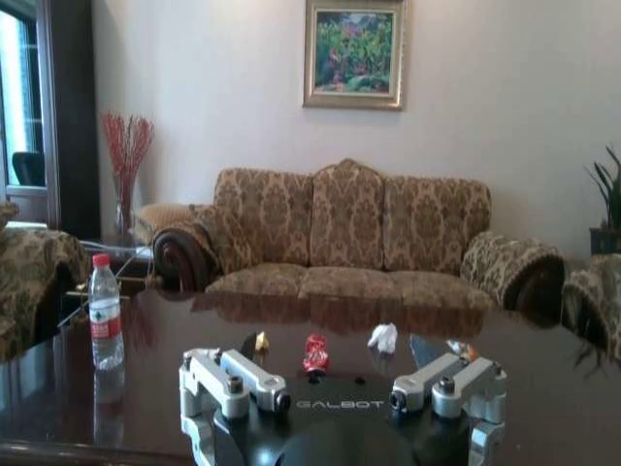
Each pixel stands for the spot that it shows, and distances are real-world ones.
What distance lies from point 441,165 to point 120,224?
103.27 inches

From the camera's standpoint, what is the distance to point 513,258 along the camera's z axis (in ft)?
5.554

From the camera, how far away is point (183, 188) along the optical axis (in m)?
2.693

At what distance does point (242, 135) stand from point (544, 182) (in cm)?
246.6

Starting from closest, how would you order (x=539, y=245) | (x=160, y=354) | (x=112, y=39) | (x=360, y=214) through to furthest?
1. (x=160, y=354)
2. (x=539, y=245)
3. (x=360, y=214)
4. (x=112, y=39)

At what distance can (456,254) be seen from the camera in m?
2.207

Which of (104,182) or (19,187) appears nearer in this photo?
(19,187)

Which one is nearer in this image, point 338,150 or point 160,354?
point 160,354

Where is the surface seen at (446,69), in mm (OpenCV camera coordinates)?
(1052, -995, 2483)

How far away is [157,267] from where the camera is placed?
1836mm

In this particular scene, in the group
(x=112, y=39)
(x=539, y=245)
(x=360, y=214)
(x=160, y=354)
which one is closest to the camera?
(x=160, y=354)

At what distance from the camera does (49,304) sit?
1305 millimetres

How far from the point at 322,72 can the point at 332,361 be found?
6.949ft

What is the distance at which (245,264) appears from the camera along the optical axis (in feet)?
6.717

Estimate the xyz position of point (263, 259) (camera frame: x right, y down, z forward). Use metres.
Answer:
(-0.368, 0.122, 2.303)

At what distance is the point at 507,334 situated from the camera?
3.545ft

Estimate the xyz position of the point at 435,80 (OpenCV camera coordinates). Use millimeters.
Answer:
(965, -937, 2497)

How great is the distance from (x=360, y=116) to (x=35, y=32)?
2.447m

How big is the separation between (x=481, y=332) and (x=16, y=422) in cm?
123.6

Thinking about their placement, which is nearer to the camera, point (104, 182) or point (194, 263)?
point (194, 263)

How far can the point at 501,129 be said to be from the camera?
2.488 metres

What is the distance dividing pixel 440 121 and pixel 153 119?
2.380 m

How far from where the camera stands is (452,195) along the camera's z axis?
2.239 meters
